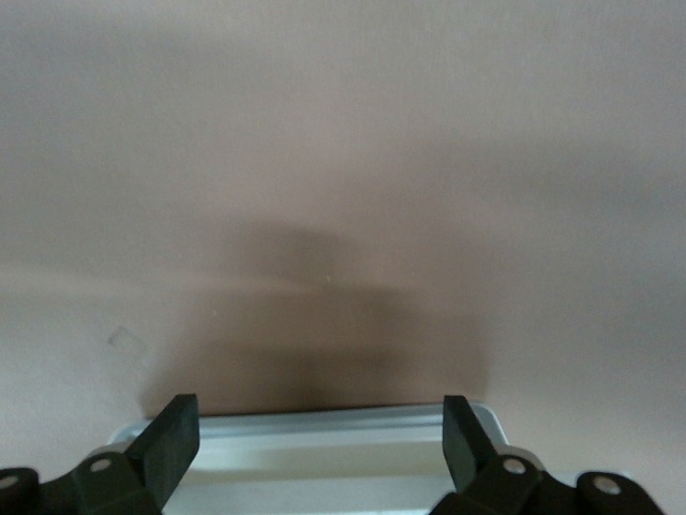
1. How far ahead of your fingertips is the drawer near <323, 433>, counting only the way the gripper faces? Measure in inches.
~5 in.
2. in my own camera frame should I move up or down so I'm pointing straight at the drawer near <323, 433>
Down.
